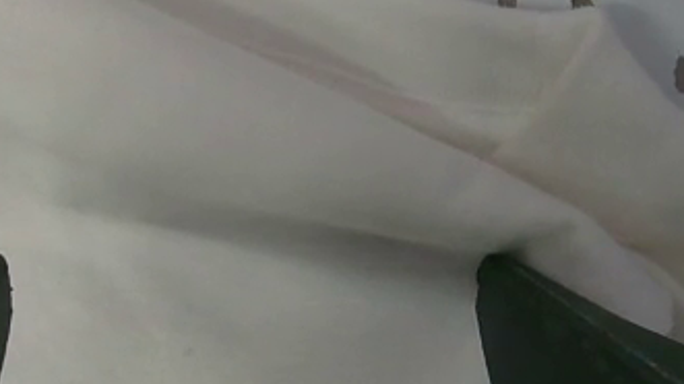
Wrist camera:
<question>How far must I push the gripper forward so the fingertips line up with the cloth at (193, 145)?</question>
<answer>0.9 inches</answer>
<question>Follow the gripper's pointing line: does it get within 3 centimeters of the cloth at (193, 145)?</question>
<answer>Yep</answer>
